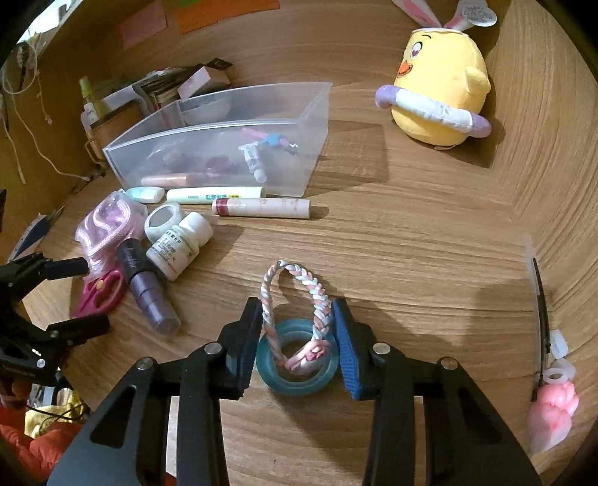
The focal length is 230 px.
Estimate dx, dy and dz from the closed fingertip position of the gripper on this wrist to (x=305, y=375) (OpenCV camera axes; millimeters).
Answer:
(4, 24, -32)

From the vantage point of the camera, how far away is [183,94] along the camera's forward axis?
0.31 meters

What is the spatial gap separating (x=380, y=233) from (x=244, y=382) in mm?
140

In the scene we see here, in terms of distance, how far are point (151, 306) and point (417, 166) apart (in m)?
0.28

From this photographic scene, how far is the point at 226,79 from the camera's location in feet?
1.11

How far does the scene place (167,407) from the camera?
0.06 m

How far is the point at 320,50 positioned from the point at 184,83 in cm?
24.4

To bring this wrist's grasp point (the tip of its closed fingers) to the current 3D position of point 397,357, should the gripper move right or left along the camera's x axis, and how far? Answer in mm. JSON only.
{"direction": "right", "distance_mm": 35}

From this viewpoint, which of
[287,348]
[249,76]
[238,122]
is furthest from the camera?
[249,76]

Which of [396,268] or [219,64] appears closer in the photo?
[396,268]

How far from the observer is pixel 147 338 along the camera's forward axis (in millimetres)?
126

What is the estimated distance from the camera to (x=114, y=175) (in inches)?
12.63

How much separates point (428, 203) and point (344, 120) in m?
0.22

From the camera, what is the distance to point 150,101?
0.29 metres

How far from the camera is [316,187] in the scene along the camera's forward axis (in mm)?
210

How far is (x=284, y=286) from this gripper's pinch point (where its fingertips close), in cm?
2.1

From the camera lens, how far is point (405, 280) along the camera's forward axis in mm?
138

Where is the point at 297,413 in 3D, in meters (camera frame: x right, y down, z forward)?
(0.001, 0.083, 0.095)

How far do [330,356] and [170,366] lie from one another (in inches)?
2.73

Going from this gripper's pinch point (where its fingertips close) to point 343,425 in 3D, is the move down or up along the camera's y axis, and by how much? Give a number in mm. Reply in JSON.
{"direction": "down", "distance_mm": 52}

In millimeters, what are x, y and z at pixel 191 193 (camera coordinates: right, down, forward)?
(-101, -53, 205)

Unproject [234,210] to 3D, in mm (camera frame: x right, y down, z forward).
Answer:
(-50, -31, 185)

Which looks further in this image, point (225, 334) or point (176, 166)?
point (176, 166)

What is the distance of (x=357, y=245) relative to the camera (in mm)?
161

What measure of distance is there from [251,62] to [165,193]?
296 millimetres

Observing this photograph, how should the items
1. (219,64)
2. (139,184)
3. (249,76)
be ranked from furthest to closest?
1. (249,76)
2. (219,64)
3. (139,184)
